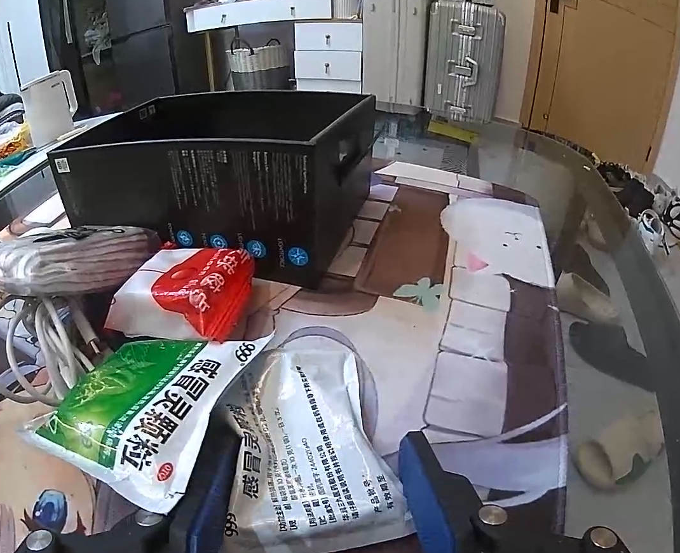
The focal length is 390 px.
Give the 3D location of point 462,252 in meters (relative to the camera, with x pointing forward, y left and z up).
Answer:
(0.225, -0.073, 0.016)

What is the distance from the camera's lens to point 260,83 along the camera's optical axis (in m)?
1.933

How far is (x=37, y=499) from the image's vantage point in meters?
0.094

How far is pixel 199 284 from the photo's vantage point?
0.494 feet

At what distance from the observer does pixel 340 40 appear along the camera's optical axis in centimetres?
167.6

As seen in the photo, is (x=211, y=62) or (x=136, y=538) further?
(x=211, y=62)

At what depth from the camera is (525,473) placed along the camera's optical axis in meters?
0.116

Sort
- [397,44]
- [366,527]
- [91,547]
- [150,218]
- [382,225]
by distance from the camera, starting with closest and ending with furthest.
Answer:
[91,547] → [366,527] → [150,218] → [382,225] → [397,44]

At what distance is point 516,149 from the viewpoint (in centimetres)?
44.7

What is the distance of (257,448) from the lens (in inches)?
4.20

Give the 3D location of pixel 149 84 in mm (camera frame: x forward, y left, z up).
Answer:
(2006, 1131, 1247)

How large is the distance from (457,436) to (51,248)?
0.177 meters

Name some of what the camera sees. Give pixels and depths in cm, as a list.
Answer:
- silver sachet (315, 445): 11.2 cm
- green sachet (148, 409): 10.1 cm

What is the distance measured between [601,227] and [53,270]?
38.0cm

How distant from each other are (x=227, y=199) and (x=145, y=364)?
8.5 cm

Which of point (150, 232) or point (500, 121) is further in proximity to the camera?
point (500, 121)

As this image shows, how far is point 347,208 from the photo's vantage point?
220 millimetres

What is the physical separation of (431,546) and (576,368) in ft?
0.412
